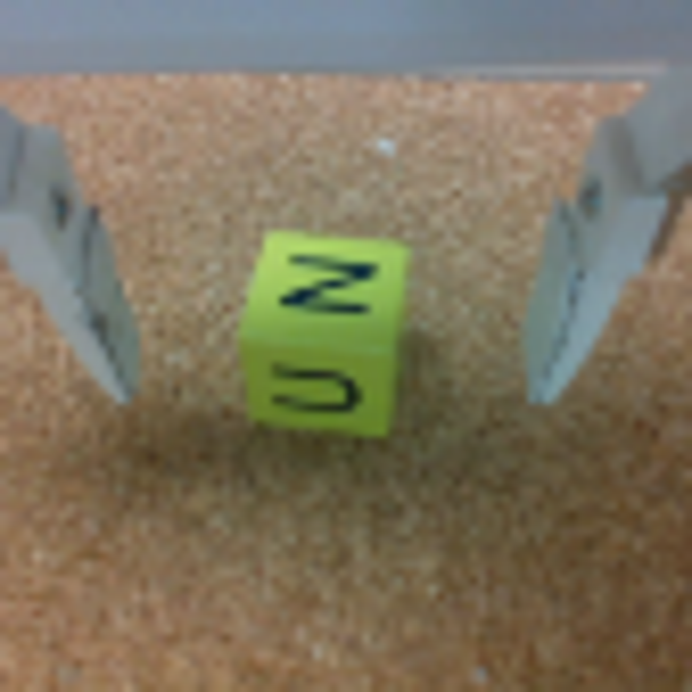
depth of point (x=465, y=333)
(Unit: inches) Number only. 9.3
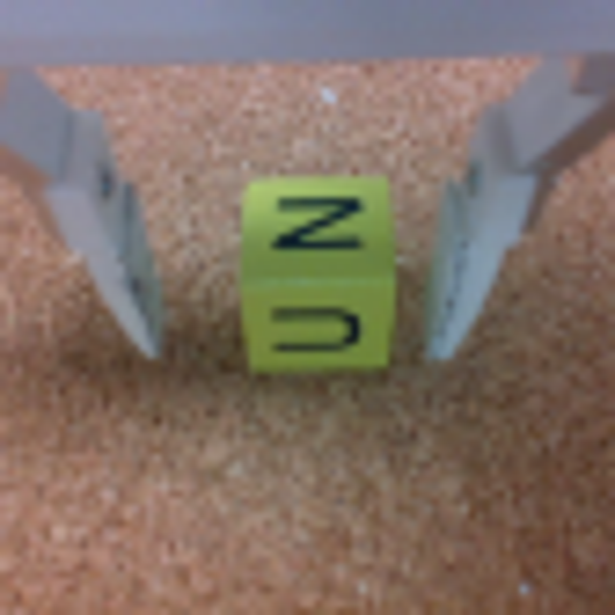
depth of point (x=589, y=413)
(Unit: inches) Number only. 7.3
